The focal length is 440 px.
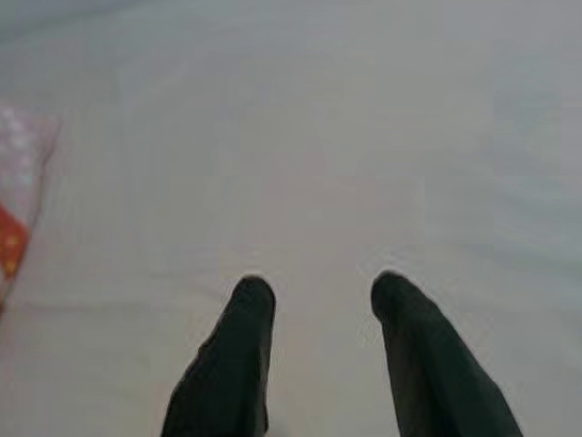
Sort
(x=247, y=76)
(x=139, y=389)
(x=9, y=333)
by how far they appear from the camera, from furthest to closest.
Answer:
1. (x=247, y=76)
2. (x=9, y=333)
3. (x=139, y=389)

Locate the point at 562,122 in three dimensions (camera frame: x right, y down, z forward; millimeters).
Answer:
(220, -78, 354)

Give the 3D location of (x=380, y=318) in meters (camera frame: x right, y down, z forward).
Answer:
(0.020, 0.023, 0.099)

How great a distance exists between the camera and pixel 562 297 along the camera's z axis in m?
0.26

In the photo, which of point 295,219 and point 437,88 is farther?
point 437,88

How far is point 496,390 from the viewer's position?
0.221 ft

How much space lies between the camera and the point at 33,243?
0.39 meters

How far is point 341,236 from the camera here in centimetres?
32.0

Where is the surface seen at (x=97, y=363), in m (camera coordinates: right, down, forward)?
(-0.130, 0.098, 0.292)

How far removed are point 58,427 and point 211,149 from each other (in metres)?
0.26

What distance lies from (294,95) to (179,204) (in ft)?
0.57

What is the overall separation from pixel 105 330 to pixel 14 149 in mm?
236

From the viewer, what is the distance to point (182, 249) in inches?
13.60

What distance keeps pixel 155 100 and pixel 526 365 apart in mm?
452

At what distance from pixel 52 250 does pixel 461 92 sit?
1.291 feet

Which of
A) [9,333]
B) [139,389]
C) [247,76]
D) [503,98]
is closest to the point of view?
[139,389]

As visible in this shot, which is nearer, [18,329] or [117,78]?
[18,329]

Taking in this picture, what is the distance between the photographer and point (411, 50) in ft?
1.56

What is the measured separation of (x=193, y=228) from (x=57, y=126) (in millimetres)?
271

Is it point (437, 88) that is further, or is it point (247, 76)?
point (247, 76)

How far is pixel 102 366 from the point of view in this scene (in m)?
0.29

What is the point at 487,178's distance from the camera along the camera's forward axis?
32.9 cm

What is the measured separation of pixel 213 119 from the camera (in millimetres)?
462
